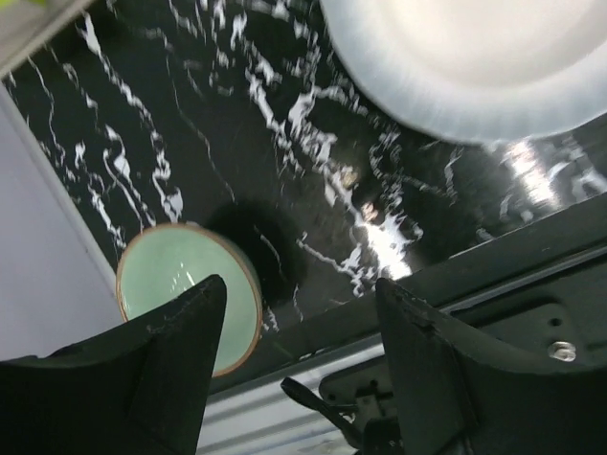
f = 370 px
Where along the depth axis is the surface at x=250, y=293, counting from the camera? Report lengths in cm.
27.6 centimetres.
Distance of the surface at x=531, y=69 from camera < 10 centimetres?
Nope.
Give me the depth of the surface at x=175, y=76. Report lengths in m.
0.303 metres.
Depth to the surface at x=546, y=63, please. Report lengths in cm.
21.5 centimetres.
